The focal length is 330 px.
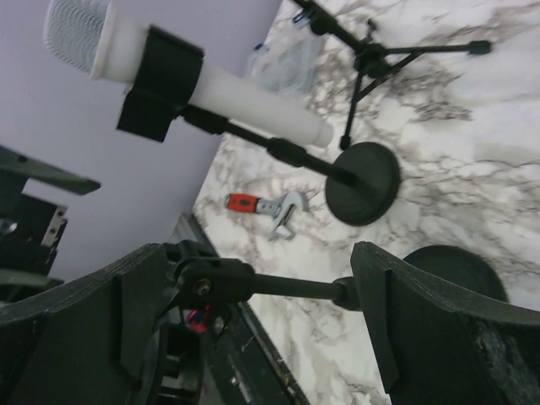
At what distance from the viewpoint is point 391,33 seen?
450 mm

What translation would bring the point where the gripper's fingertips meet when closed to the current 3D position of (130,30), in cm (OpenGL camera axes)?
(-8.4, 12.9, -5.8)

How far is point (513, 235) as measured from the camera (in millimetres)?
281

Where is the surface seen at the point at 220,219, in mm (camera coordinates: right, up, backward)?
(-111, -33, -713)

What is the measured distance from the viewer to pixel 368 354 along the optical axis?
1.186 feet

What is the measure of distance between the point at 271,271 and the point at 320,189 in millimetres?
155

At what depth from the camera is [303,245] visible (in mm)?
487

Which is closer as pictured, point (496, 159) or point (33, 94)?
point (496, 159)

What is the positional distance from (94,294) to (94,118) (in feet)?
2.379

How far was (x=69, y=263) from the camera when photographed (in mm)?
802

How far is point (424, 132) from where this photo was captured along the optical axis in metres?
0.373

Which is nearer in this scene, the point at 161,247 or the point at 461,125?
the point at 161,247

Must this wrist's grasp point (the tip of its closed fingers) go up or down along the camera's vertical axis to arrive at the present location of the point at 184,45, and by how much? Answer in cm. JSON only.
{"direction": "up", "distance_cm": 12.8}

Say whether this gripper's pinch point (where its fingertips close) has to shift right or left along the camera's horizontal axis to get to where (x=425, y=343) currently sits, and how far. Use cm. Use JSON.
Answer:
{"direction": "right", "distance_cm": 4.3}

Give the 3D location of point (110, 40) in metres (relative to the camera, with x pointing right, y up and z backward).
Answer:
(-0.099, 0.101, -0.201)

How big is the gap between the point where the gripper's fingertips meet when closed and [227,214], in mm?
551

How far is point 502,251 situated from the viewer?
0.935 ft

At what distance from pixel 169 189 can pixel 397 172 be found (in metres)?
0.611

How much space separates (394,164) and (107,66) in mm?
305

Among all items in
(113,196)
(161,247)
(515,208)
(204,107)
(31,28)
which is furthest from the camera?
(113,196)

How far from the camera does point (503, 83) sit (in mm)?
318

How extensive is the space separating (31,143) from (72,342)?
0.751 m

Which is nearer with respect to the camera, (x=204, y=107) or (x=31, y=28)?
(x=204, y=107)

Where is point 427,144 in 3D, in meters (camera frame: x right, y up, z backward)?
(0.173, 0.066, -0.367)

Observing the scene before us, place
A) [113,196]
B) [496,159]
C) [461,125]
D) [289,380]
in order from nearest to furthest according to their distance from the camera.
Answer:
[496,159], [461,125], [289,380], [113,196]

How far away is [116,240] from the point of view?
2.729 ft
